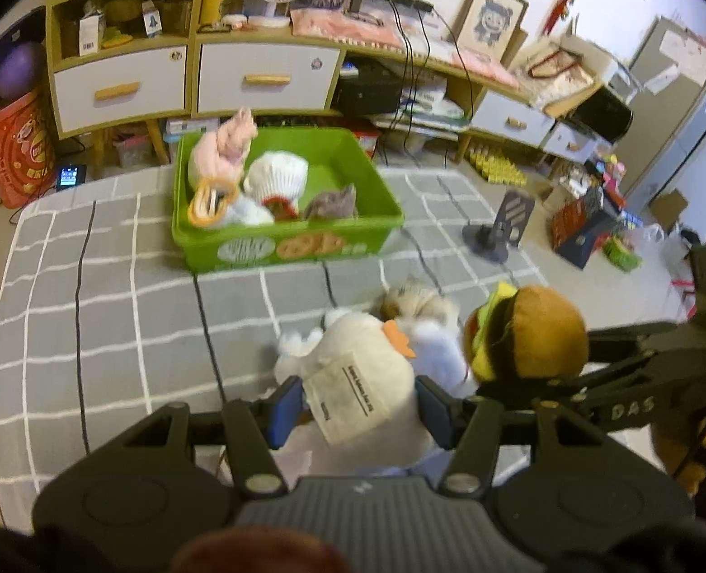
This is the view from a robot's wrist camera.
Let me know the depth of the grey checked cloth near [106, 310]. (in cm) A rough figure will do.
28 centimetres

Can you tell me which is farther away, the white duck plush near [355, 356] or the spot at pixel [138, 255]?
the spot at pixel [138, 255]

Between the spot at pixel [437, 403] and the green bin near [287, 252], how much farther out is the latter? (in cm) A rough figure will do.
25 centimetres

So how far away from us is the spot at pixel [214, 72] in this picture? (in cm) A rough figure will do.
68 centimetres

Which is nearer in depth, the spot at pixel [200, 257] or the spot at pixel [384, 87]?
the spot at pixel [200, 257]

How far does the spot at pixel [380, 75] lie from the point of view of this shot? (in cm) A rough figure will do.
86 centimetres

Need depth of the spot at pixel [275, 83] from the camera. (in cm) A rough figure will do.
76 centimetres

